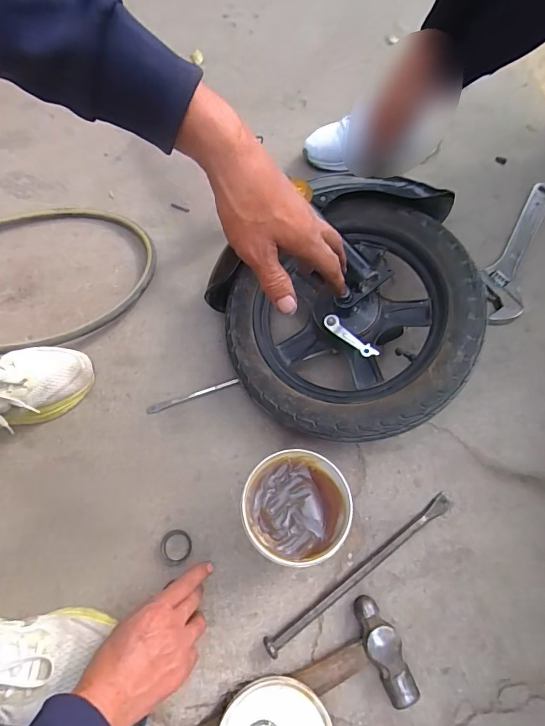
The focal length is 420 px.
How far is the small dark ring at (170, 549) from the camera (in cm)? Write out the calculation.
Edge pixels: (175, 529), (175, 565)
True size ≈ 4.7 cm
Size in pixels = 565 - 529 = 36 px
Distance = focal length × true size / size in pixels = 420 × 4.7 / 36 = 54.8 cm
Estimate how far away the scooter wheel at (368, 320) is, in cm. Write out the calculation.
Edge pixels: (207, 301), (487, 301)
True size ≈ 39.8 cm
Size in pixels = 487 - 207 = 280 px
Distance = focal length × true size / size in pixels = 420 × 39.8 / 280 = 59.7 cm
